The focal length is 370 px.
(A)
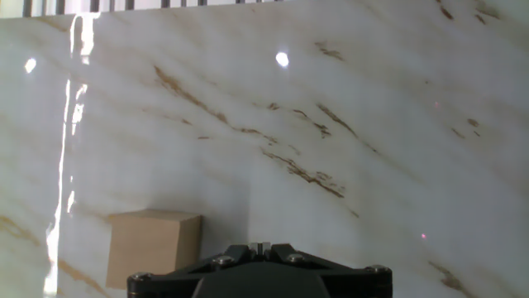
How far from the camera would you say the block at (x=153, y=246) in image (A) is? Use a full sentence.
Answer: The camera depth at the block at (x=153, y=246) in image (A) is 294 millimetres.
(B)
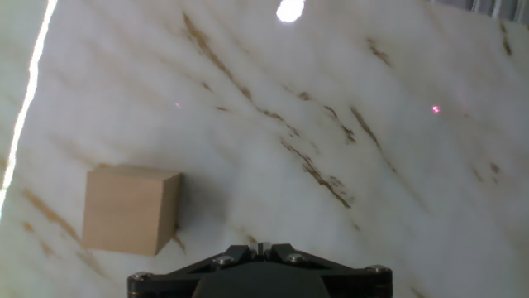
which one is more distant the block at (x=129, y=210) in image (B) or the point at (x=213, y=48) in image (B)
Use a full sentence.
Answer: Comparing how far the block at (x=129, y=210) in image (B) and the point at (x=213, y=48) in image (B) are from the camera, the farther is the point at (x=213, y=48) in image (B).
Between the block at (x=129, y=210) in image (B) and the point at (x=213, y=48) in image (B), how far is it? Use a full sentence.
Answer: Measured in 3D, the distance from the point at (x=213, y=48) in image (B) to the block at (x=129, y=210) in image (B) is 150 millimetres.
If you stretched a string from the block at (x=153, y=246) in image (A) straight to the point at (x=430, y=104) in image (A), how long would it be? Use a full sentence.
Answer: Between the block at (x=153, y=246) in image (A) and the point at (x=430, y=104) in image (A), the distance is 267 millimetres.
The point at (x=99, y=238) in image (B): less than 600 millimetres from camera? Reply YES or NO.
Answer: YES
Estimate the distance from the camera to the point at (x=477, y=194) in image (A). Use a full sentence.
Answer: From where the picture was taken, the point at (x=477, y=194) in image (A) is about 323 millimetres away.
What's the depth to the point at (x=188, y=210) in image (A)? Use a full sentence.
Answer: The point at (x=188, y=210) in image (A) lies at roughly 351 millimetres from the camera.
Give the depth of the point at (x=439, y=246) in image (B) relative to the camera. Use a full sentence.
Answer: From where the picture was taken, the point at (x=439, y=246) in image (B) is about 332 millimetres away.
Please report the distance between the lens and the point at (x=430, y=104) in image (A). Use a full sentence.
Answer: The camera depth at the point at (x=430, y=104) in image (A) is 336 millimetres.
